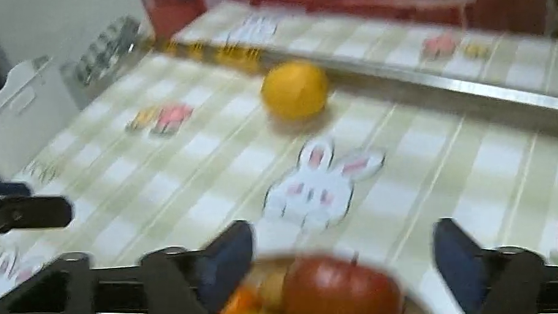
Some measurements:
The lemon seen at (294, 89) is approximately 6.1 cm in width.
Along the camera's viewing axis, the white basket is 106.3 cm out.
